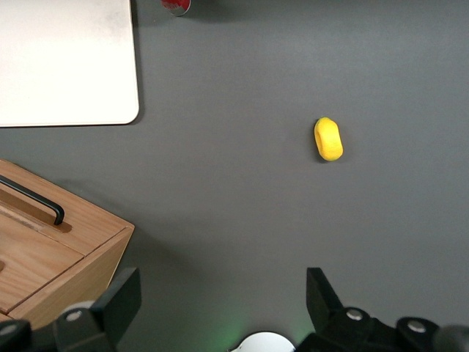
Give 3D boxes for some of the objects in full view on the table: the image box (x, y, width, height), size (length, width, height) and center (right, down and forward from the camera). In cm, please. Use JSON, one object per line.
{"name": "yellow toy", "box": [314, 117, 29, 44], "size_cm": [8.1, 4.1, 5.4], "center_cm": [17.8, -7.1, 54.5]}

